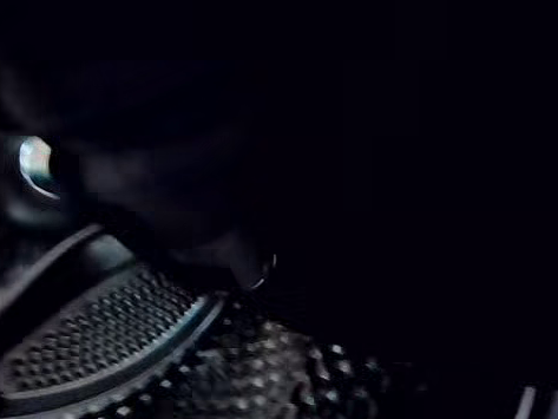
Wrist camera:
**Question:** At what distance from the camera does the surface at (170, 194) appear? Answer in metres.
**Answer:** 0.074m

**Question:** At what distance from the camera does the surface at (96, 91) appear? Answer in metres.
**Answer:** 0.060m

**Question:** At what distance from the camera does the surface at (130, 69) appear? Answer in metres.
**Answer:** 0.059m

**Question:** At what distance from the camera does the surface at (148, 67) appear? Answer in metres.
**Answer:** 0.059m

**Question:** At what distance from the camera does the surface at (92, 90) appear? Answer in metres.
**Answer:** 0.060m

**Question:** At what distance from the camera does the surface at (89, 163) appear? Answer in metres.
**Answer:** 0.068m

